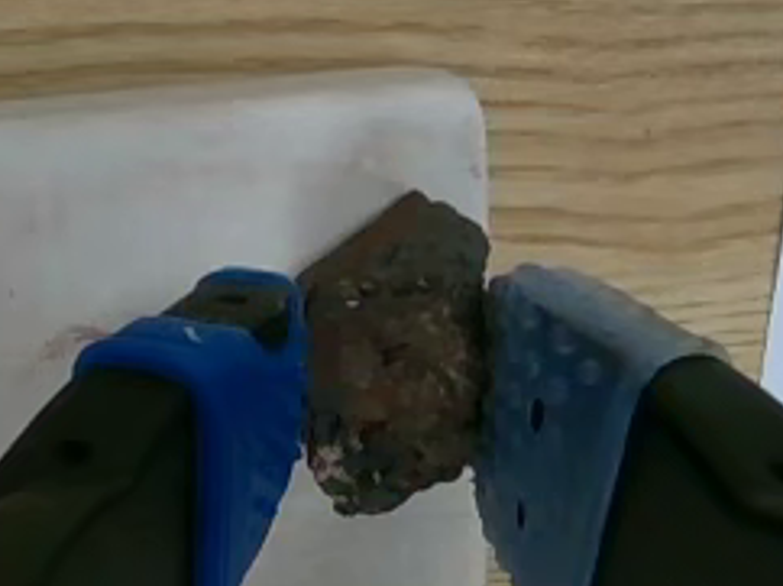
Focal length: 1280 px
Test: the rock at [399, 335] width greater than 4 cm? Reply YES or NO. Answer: NO.
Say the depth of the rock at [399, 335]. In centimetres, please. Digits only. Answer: 13.7
